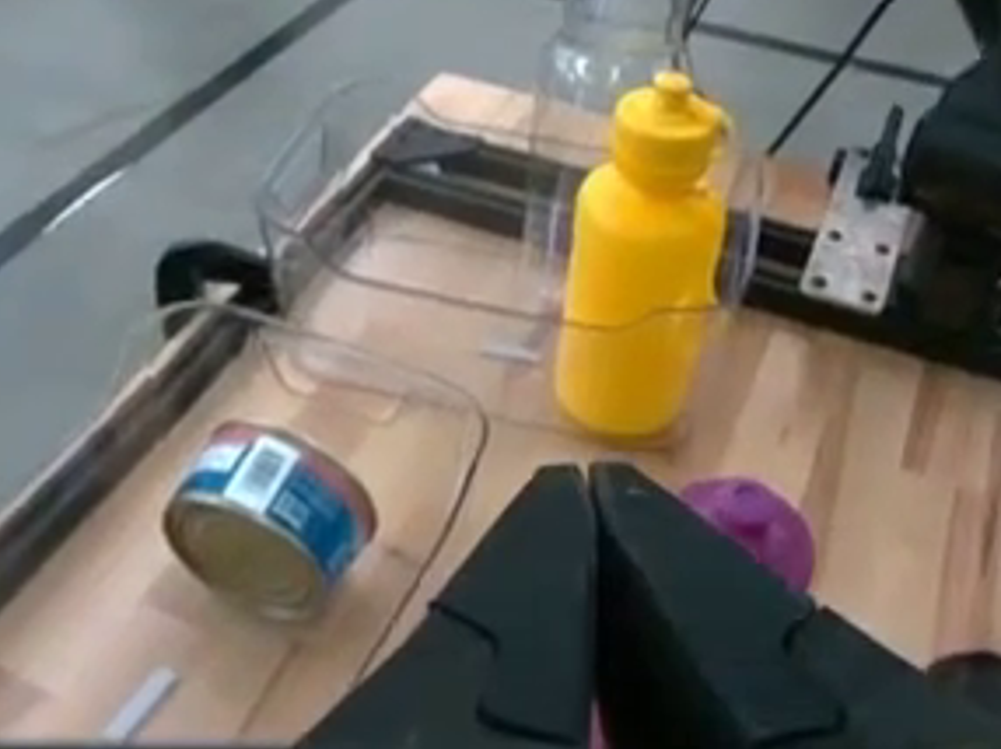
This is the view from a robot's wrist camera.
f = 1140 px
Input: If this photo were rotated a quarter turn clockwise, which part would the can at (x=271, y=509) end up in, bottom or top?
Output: Top
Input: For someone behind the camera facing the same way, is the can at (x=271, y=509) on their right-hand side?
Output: No
